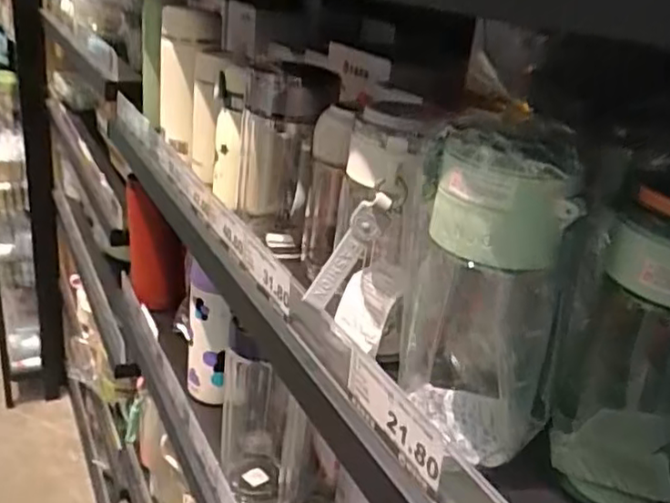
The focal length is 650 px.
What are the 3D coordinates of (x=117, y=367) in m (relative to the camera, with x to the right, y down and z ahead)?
(-0.363, 0.194, 1.085)

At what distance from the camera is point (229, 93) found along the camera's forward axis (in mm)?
570

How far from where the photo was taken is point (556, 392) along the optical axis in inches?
13.03

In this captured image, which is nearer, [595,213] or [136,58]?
[595,213]

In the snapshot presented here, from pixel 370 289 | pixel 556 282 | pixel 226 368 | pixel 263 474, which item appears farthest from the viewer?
pixel 226 368

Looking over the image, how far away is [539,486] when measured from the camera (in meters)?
0.335

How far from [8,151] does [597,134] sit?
165.9 cm

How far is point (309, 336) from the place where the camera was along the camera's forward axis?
0.447 m

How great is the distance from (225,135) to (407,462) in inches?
14.51

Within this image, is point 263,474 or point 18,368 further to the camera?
point 18,368

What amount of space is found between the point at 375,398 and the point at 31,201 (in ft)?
4.913

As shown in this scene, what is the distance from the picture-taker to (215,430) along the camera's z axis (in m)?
0.781

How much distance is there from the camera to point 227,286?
54.3 cm

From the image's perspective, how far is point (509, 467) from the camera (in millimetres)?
340

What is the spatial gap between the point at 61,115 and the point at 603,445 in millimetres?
1352

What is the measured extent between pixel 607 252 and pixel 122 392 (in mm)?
1125

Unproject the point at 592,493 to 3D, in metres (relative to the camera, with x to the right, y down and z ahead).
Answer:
(0.131, 0.123, 0.332)

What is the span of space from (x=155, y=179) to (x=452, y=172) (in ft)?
1.609

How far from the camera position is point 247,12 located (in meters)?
0.707

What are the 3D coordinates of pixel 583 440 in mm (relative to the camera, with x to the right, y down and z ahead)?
(135, 103, 353)

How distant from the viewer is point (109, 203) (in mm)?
978

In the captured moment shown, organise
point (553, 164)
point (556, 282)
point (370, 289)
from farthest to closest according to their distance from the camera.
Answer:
1. point (370, 289)
2. point (556, 282)
3. point (553, 164)
